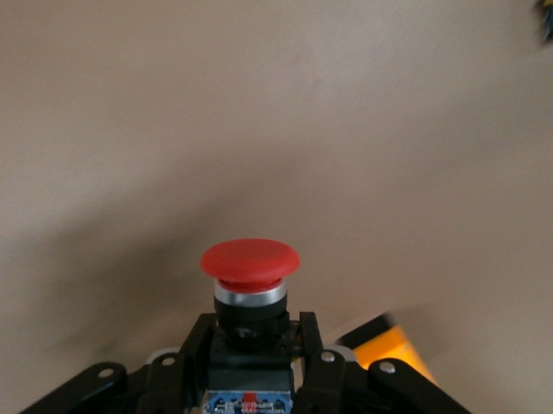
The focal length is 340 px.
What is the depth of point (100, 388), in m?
0.100
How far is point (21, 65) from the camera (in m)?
0.333
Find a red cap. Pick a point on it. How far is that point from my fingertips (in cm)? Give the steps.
Where the fingertips would meet: pixel (256, 329), depth ≈ 16.4 cm
Red cap: pixel (246, 265), depth ≈ 12.4 cm
Forward = object depth − fingertip depth = 12.4 − 16.4 = -4.0 cm
Right of the fingertips ≈ -0.1 cm
Down from the fingertips ≈ -3.9 cm
Straight-line distance = √(forward² + right² + down²) = √((-4.0)² + (-0.1)² + (-3.9)²) = 5.6 cm
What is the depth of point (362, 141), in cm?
36.1
